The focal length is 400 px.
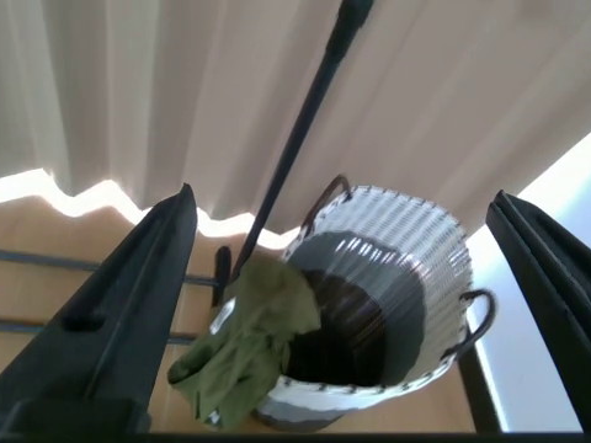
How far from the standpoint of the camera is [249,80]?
0.867 meters

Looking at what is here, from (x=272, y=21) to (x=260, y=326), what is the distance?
0.570 meters

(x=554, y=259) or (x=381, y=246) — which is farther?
(x=381, y=246)

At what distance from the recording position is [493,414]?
101.3 centimetres

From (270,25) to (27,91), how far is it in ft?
1.676

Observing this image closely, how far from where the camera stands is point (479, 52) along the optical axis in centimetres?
81.6

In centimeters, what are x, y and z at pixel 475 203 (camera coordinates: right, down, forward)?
(51.3, -5.1, 110.6)

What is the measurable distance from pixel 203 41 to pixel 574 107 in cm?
81.9

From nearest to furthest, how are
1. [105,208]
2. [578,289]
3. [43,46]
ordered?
[578,289] < [43,46] < [105,208]

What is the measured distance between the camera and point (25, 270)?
2.852 ft

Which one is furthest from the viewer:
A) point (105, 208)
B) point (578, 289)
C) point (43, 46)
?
point (105, 208)

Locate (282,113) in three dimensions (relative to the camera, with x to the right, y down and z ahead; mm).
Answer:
(-28, -255, 952)

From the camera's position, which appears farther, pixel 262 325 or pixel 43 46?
pixel 43 46

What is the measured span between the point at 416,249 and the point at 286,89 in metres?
0.458

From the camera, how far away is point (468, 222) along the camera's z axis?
1.150 meters

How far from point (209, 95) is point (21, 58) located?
348 mm

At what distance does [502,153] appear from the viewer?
1.016 metres

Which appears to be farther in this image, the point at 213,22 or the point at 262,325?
the point at 213,22

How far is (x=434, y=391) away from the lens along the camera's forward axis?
1062 millimetres

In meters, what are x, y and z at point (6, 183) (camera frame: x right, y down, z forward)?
(-0.666, -0.087, 0.957)

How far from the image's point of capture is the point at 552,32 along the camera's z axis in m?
0.776

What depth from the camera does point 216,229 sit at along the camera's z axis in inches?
42.79

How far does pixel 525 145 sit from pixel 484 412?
2.318 feet
